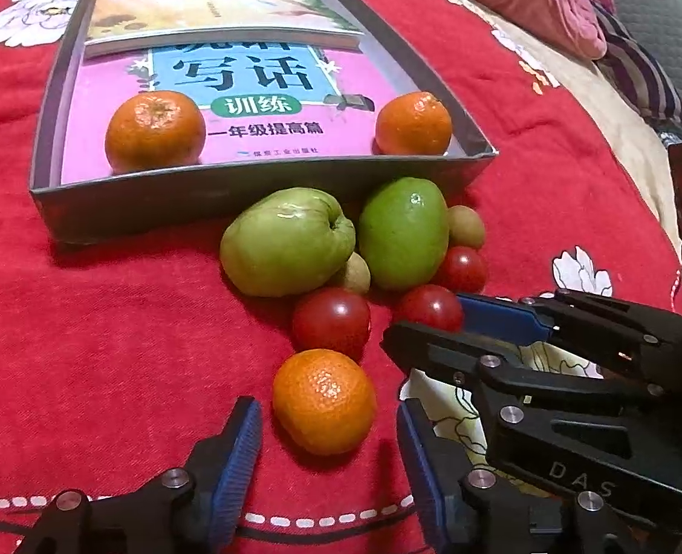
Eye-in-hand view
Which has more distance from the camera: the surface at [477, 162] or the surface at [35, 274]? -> It's the surface at [477, 162].
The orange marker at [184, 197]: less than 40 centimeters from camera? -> There isn't an orange marker in this view.
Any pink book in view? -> Yes
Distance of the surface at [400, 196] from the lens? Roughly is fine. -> The camera is 16 centimeters from the surface at [400, 196].
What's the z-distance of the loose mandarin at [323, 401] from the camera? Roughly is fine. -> Depth: 11 centimeters.
